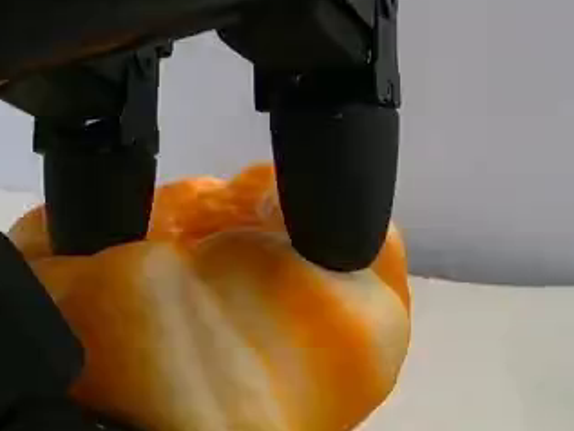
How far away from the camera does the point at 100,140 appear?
0.490 ft

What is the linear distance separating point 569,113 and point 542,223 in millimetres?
76

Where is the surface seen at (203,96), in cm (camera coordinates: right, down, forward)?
(-5.2, -7.5, 44.8)

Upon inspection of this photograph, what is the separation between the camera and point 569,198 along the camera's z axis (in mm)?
448

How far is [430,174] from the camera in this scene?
452mm

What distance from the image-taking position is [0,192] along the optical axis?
1.598ft

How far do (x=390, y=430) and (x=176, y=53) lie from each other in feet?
0.84

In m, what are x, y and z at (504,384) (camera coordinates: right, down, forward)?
(0.108, 0.084, 0.357)

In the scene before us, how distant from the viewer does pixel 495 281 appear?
48.0cm

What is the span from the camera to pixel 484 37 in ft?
1.34

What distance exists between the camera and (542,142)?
17.04 inches

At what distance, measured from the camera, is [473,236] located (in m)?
0.47

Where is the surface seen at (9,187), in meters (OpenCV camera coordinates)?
(-0.192, -0.020, 0.495)

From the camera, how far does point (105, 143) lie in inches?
5.89

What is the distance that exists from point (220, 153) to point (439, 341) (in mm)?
183
